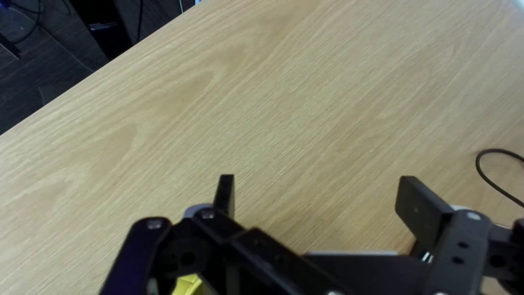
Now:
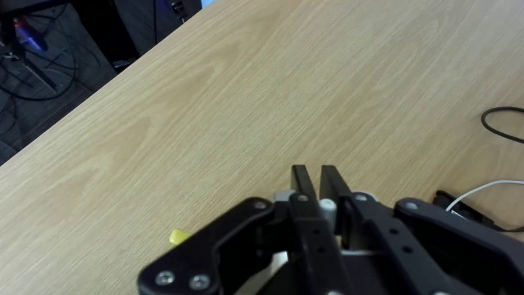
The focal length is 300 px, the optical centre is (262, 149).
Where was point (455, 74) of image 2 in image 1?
[458, 109]
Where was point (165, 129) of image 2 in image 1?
[152, 140]
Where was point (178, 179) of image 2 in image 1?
[163, 199]
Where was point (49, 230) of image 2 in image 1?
[12, 247]
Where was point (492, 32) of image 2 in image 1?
[501, 67]
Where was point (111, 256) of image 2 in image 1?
[84, 280]
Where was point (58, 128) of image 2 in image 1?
[24, 127]
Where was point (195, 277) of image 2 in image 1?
on the gripper
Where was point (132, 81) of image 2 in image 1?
[117, 78]
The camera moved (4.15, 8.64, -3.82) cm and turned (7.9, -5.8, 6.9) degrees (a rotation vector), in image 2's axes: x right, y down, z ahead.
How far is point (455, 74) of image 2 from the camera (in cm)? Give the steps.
In image 1: (458, 109)
Lens distortion: small
Corrected for the turn = (458, 109) rotated by (-7.9, 5.8, -6.9) degrees = (497, 123)
Disparity in y = 123 - 74 = 49 px
Pixels from centre = 123 - 149 = -26 px
Depth = (focal length * move down - pixels from centre * move ahead) / disparity = (300 * 8.64 - (-26) * (-3.82)) / 49 = (2592 - 99.32) / 49 = 2492.68 / 49 = 50.9 cm
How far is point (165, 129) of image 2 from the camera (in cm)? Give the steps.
In image 1: (152, 140)
Lens distortion: small
Corrected for the turn = (152, 140) rotated by (-7.9, 5.8, -6.9) degrees = (187, 192)
Disparity in y = 192 - 129 = 63 px
Pixels from centre = 192 - 149 = 43 px
Depth = (focal length * move down - pixels from centre * move ahead) / disparity = (300 * 8.64 - 43 * (-3.82)) / 63 = (2592 - (-164.26)) / 63 = 2756.26 / 63 = 43.8 cm
